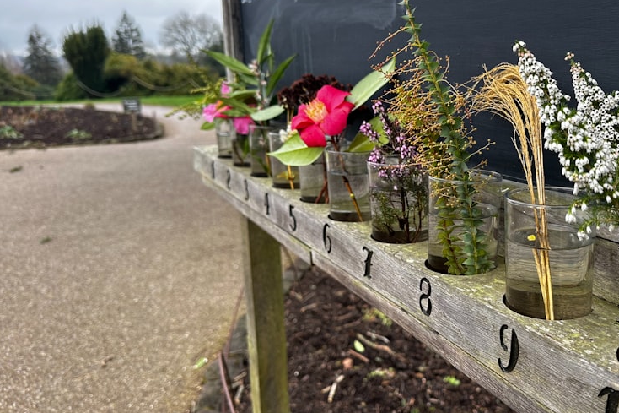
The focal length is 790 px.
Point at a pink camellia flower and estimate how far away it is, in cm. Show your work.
Pixel: (322, 116)
Opposite edges: (302, 140), (347, 91)
Apparent size = √((347 − 302)² + (140 − 91)²) = 67 px
Physical size ≈ 9.0 cm
Depth = focal length × physical size ÷ apparent size = 790 × 9.0 ÷ 67 = 106.1 cm
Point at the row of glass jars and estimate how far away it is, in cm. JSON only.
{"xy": [543, 255], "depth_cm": 71.6}
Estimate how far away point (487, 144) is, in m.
0.927
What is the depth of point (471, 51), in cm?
92.6
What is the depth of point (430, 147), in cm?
84.4
